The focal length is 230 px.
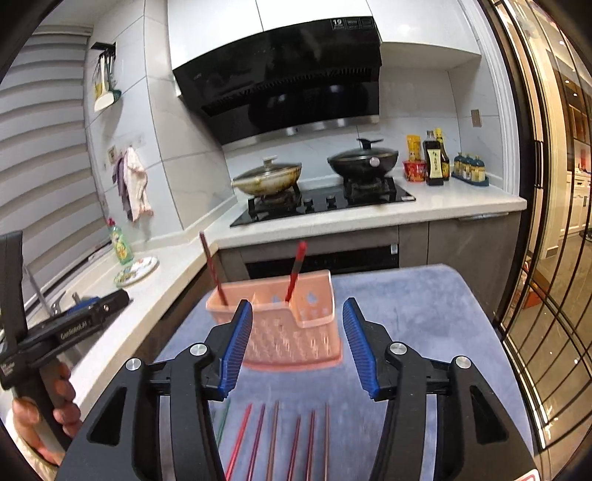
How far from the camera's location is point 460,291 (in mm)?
394

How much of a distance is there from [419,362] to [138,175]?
3.370 feet

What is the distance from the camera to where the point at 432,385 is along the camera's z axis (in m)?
0.06

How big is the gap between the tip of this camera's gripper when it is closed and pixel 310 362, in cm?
25.4

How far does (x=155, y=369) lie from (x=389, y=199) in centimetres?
90.3

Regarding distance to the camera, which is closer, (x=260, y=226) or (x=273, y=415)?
(x=273, y=415)

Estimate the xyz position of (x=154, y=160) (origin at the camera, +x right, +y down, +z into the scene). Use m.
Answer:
(-0.567, -0.347, 0.730)

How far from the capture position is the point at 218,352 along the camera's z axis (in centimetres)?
7.8

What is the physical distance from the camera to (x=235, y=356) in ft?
0.28

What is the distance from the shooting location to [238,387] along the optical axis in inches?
12.83

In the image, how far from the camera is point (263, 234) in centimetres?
80.4

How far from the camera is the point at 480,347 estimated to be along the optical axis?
0.26 metres

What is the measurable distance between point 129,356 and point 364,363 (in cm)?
53.8

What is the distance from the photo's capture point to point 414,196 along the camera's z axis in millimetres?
842

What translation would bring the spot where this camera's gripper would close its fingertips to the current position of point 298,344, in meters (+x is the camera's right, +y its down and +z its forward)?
(0.000, 0.104, 0.186)

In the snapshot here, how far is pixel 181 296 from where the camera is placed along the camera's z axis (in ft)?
2.00

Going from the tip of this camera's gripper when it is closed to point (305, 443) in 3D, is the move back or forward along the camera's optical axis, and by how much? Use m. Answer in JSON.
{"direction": "forward", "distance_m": 0.091}

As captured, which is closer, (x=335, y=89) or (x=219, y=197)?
(x=335, y=89)

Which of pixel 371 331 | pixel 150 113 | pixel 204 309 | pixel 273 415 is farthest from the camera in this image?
pixel 150 113

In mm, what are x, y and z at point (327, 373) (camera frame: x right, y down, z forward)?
(47, 198, 323)

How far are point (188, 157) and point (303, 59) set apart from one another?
0.66m

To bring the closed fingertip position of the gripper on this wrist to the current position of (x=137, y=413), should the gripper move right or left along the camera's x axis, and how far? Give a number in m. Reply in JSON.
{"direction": "left", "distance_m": 0.050}

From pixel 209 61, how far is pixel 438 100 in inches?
48.22

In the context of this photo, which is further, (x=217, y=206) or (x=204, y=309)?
(x=217, y=206)

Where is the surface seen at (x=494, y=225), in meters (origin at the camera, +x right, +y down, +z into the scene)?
(0.794, -0.094, 0.668)

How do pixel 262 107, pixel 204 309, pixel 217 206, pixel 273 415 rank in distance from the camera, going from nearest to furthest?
pixel 273 415
pixel 204 309
pixel 262 107
pixel 217 206

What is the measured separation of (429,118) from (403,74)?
298mm
